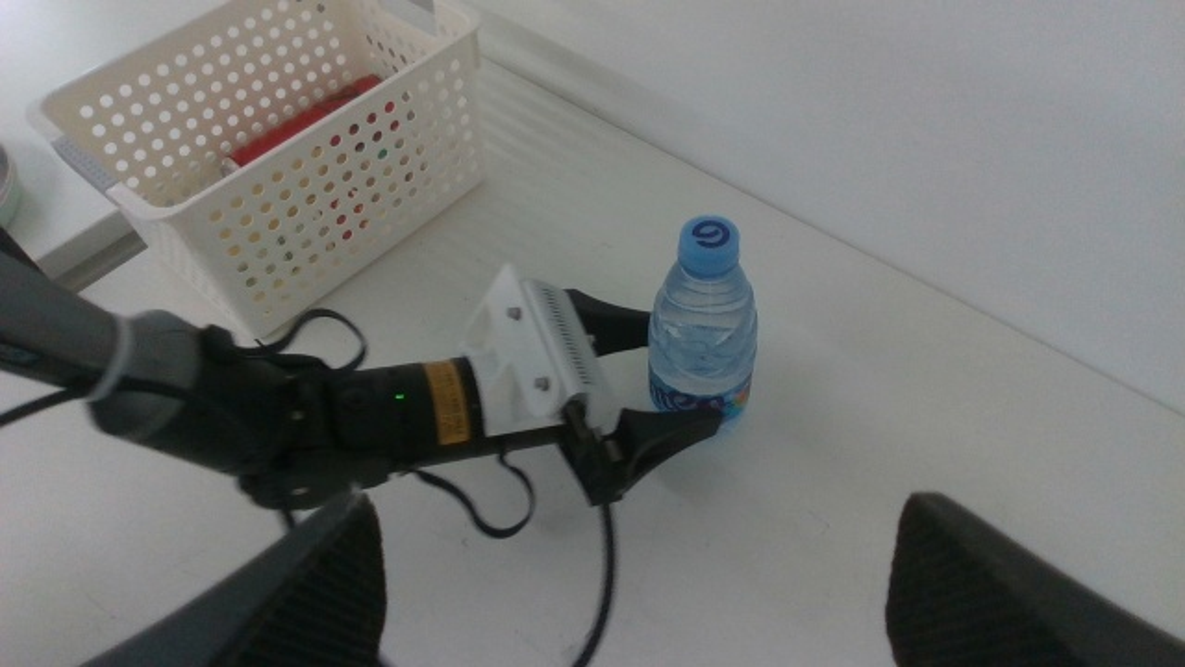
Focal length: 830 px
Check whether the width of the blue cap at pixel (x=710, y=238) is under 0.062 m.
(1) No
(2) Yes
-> (2) Yes
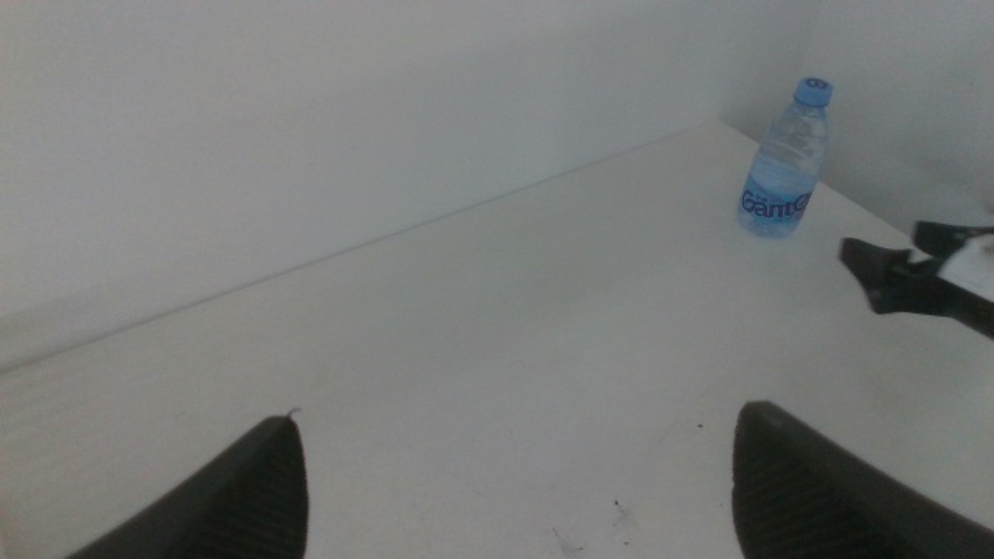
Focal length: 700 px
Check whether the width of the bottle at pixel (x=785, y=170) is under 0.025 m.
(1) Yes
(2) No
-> (2) No
